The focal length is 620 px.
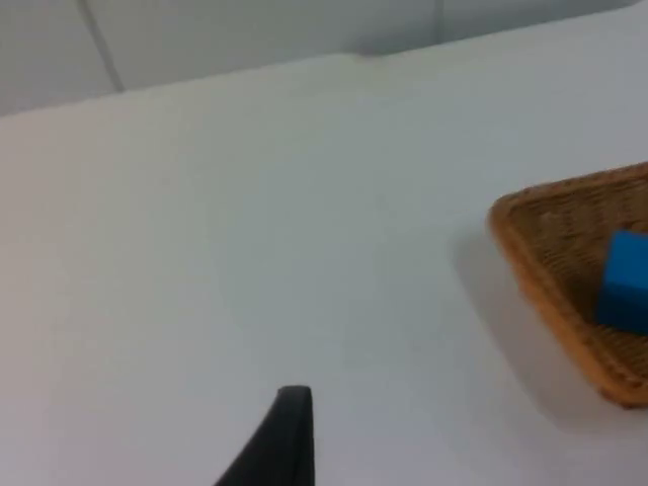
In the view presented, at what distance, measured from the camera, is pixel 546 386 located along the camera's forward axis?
0.435 metres

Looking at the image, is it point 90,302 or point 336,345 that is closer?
point 336,345

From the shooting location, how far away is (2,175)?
642 mm

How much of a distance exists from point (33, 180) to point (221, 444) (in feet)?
1.208

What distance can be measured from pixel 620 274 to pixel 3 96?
26.14 inches

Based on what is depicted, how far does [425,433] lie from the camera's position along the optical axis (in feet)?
1.370

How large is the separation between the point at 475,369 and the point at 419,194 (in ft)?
0.629

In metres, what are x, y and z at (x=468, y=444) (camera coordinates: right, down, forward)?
(0.092, 0.125, 0.410)

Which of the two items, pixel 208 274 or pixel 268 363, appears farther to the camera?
pixel 208 274

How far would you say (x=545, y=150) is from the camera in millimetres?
610

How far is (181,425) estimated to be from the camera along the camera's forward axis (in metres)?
0.434

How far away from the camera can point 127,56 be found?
2.337 feet

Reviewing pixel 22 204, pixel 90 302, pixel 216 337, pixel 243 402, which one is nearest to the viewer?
pixel 243 402

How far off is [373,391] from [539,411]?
4.43 inches

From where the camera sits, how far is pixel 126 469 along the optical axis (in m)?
0.416

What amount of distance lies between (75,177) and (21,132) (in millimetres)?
119

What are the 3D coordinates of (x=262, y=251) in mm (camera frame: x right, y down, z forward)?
(-57, -2, 543)

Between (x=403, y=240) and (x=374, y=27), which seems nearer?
(x=403, y=240)

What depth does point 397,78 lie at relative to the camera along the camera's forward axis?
71.8cm

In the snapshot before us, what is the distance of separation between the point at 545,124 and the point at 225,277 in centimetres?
36.3

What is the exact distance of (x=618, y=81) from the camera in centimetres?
68.1

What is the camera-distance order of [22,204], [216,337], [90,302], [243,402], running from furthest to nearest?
[22,204], [90,302], [216,337], [243,402]

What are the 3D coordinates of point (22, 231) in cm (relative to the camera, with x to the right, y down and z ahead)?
(-28.3, -2.1, 58.2)
